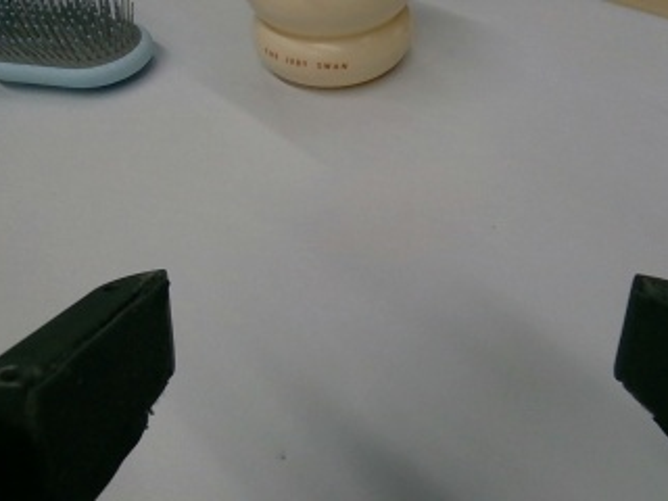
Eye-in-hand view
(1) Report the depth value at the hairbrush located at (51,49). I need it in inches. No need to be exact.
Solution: Seen from the camera, the hairbrush located at (51,49) lies at a depth of 11 inches.
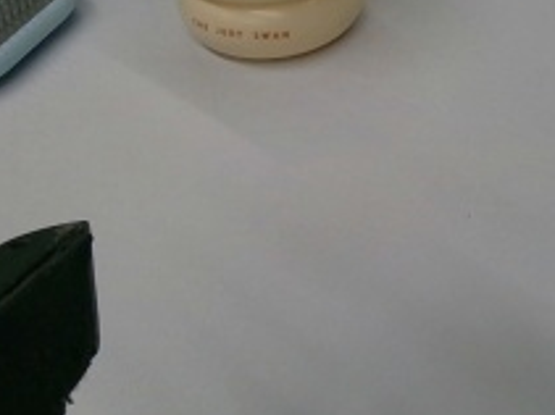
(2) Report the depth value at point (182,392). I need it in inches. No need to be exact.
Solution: Seen from the camera, point (182,392) lies at a depth of 7 inches.
